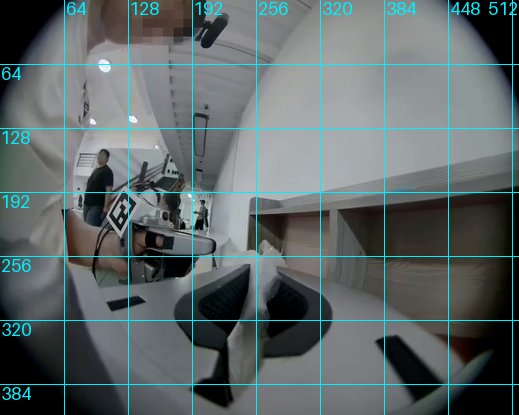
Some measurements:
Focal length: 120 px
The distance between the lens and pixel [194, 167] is 358 centimetres.
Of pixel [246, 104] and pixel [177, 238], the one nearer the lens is pixel [177, 238].
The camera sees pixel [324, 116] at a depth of 32 centimetres.
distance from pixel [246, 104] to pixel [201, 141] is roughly 97 centimetres
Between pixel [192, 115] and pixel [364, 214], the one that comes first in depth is pixel [364, 214].
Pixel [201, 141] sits 186 centimetres from the camera.
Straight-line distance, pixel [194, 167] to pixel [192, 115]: 219 centimetres.
